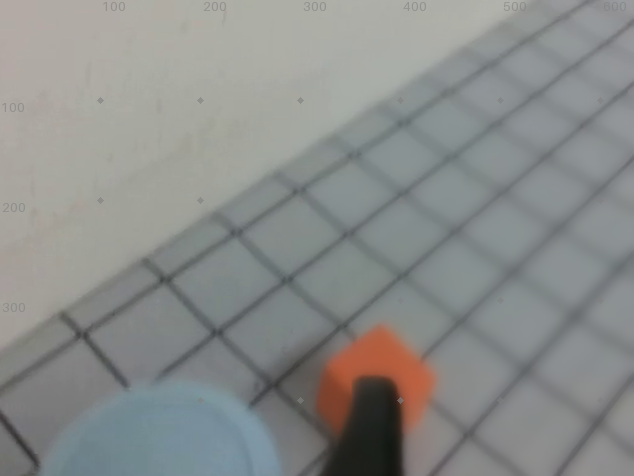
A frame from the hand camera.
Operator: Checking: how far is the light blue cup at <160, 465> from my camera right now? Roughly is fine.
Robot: approximately 18 cm
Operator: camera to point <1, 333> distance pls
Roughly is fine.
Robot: approximately 42 cm
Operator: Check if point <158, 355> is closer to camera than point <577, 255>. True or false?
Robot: true
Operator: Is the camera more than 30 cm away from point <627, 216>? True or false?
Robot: true
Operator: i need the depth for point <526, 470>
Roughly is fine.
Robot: approximately 40 cm
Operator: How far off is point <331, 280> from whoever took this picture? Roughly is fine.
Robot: approximately 48 cm
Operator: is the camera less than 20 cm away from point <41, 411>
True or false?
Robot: false
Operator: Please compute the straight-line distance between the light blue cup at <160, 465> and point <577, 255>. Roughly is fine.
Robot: approximately 39 cm
